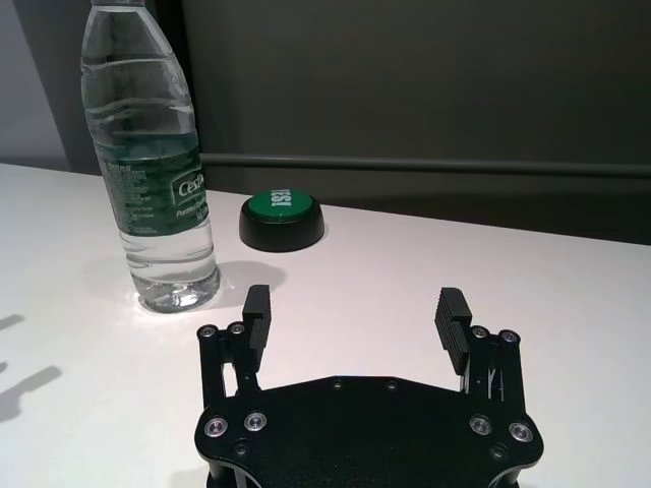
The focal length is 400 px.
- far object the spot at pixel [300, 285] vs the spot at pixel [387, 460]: spot at pixel [300, 285]
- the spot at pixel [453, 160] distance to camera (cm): 73.6
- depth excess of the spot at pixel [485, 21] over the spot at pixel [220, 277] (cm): 42.8
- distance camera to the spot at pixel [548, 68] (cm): 78.7
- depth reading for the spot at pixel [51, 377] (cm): 25.0
